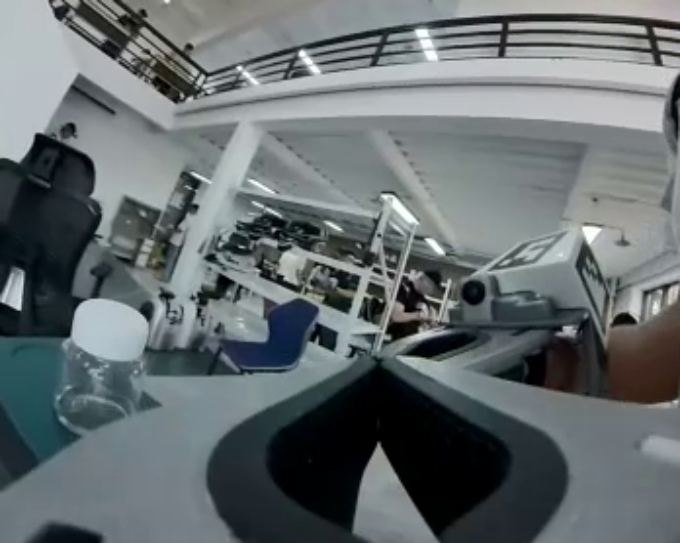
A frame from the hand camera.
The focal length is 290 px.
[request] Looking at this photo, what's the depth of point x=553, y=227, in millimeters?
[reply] 3538 millimeters
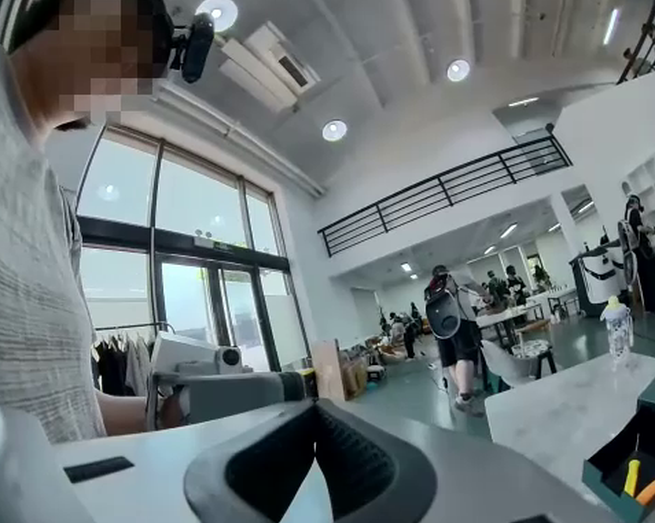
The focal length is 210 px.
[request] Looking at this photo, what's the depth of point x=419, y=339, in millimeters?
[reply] 5440 millimeters
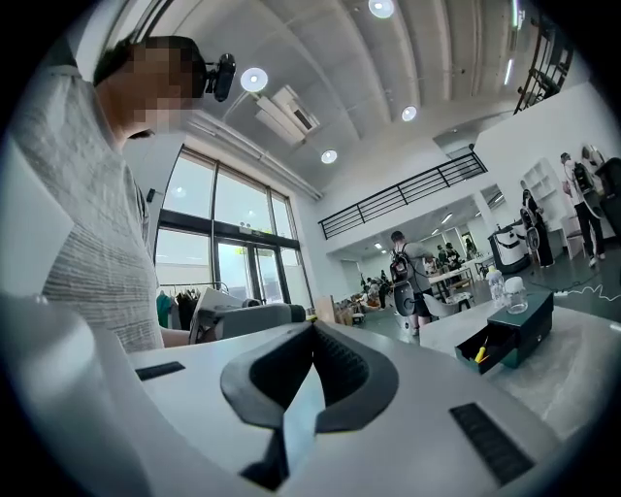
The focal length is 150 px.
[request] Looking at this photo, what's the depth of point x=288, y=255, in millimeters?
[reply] 4015 millimeters
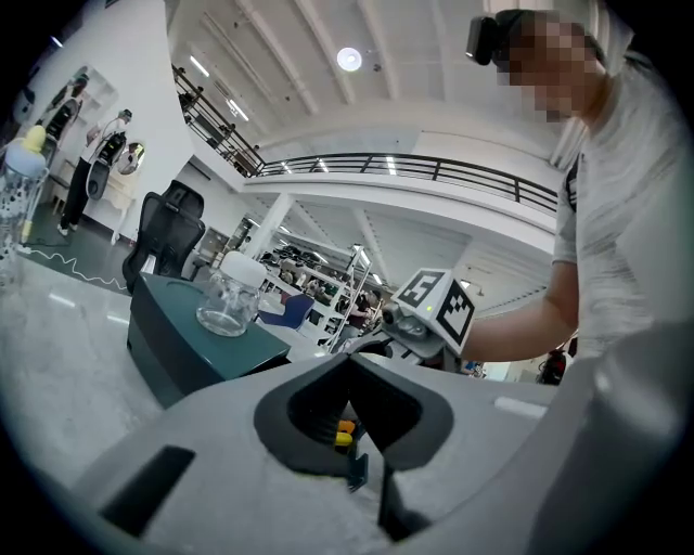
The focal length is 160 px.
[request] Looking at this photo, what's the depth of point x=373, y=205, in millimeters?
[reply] 2291 millimeters
